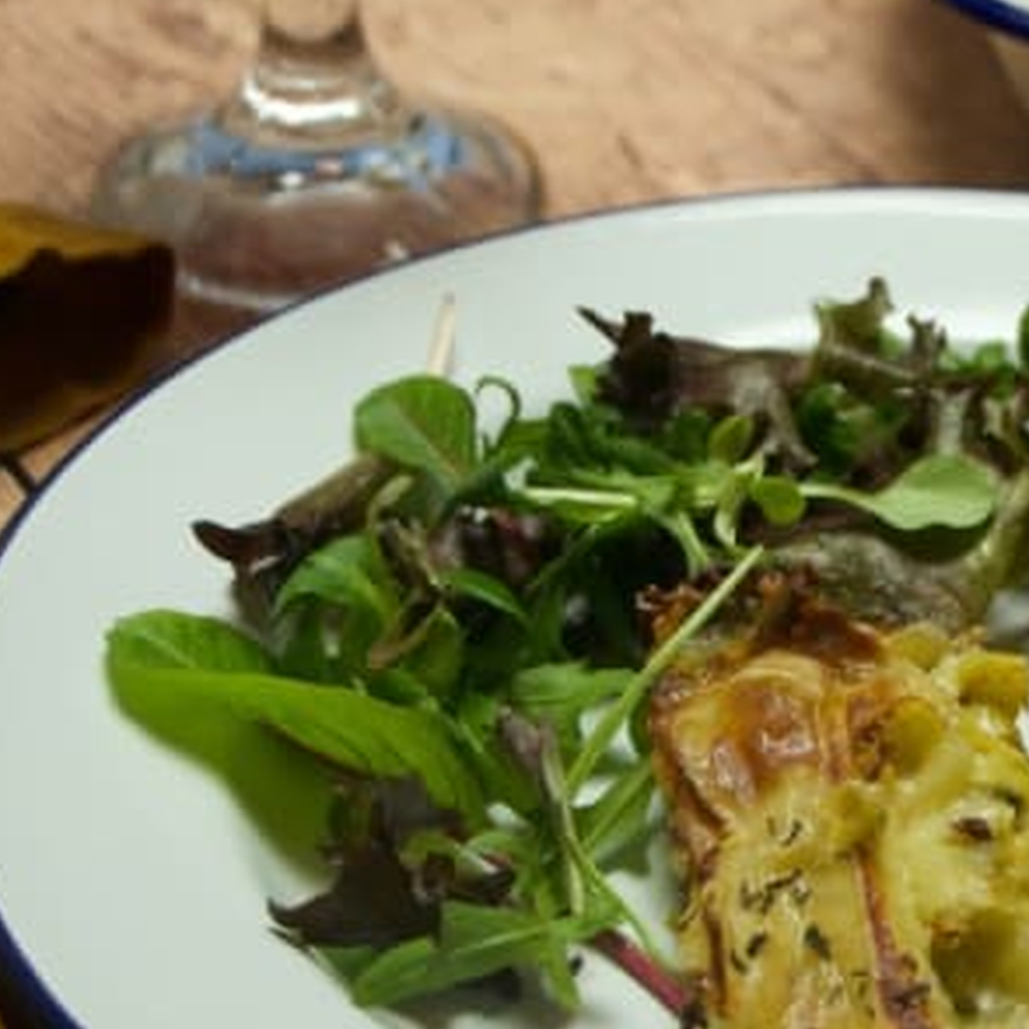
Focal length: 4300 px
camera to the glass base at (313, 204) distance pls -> 27.0 inches.
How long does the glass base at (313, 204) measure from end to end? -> 2.8 inches.
